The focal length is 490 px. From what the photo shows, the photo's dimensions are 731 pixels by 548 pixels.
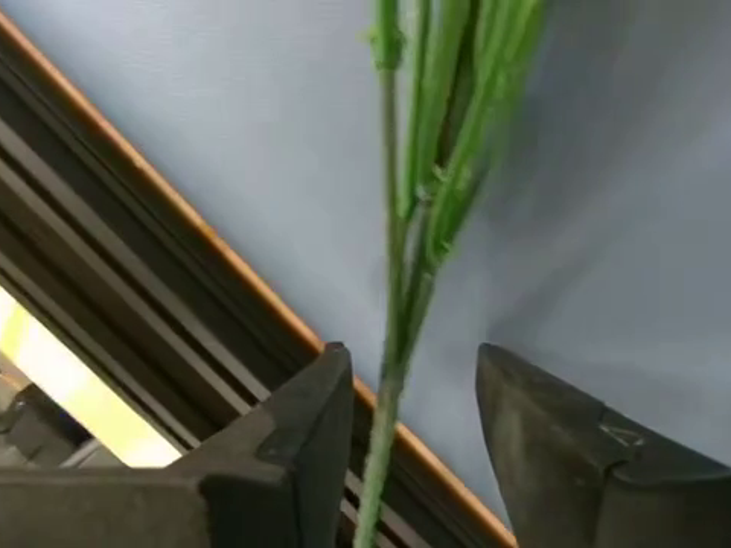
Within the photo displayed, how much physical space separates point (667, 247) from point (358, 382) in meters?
0.085

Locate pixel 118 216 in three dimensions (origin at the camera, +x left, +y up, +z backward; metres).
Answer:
(0.063, 0.014, -0.125)

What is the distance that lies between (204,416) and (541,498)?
0.128 m

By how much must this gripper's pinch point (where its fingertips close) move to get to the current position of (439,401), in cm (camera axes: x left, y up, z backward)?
(-0.8, -1.4, -2.2)

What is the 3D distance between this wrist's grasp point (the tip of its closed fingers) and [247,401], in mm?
59

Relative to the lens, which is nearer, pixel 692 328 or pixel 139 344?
pixel 692 328

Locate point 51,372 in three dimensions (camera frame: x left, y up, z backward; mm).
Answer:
(152, -48, -238)

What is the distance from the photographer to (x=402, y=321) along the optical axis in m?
0.105

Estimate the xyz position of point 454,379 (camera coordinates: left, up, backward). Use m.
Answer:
(-0.023, -0.027, -0.125)

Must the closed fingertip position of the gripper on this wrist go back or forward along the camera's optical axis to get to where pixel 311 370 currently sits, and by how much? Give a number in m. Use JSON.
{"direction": "back", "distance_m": 0.019}

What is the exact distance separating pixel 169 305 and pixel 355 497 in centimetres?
7.7

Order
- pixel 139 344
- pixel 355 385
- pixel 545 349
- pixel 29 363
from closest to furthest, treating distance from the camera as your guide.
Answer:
pixel 545 349 < pixel 355 385 < pixel 139 344 < pixel 29 363

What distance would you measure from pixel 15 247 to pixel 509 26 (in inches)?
6.38

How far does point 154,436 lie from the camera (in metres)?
0.228

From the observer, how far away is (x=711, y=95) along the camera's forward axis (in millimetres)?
71

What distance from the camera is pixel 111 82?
11.8 centimetres

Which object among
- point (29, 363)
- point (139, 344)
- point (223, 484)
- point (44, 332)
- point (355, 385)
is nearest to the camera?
point (223, 484)

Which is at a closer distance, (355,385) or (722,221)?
(722,221)

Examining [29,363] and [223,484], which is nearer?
[223,484]

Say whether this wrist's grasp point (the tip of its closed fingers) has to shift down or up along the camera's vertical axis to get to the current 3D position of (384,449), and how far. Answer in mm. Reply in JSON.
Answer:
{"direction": "down", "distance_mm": 24}

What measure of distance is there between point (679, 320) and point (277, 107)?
89 mm

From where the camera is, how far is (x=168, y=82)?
110 mm

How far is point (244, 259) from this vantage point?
133 mm

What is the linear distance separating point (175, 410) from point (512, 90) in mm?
146

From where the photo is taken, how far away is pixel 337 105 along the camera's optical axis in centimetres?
9.7

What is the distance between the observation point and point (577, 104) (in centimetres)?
7.9

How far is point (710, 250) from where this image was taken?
0.082 metres
